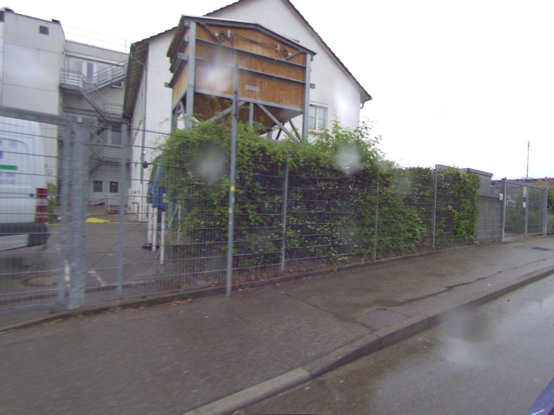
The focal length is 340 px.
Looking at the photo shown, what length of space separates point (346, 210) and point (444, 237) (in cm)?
399

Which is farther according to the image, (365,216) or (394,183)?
(394,183)

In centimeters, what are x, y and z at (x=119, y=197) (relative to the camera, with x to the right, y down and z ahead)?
(-189, -11, 423)

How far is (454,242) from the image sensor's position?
9.52 meters

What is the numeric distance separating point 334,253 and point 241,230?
7.00ft

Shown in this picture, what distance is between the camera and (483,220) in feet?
35.8

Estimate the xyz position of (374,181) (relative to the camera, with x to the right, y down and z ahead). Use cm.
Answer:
(206, -54, 720)

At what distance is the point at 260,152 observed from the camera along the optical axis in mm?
5483

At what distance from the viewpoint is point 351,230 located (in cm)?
672

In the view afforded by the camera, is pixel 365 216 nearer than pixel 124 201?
No

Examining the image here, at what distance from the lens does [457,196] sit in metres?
9.69

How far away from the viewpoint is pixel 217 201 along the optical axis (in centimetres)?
513

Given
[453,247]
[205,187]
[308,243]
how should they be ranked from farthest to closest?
[453,247] > [308,243] > [205,187]

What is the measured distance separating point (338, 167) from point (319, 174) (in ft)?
1.29

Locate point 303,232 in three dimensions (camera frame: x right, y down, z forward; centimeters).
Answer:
(50, 46, 642)

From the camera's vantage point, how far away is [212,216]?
5138mm

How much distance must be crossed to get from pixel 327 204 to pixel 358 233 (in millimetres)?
1052

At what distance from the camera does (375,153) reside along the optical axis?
22.8 ft

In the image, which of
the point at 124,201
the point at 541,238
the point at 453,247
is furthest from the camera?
the point at 541,238

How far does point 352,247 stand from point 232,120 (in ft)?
11.0

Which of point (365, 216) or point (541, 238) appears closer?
point (365, 216)

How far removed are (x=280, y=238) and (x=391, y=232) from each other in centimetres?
322

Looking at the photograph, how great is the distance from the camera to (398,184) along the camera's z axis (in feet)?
25.4
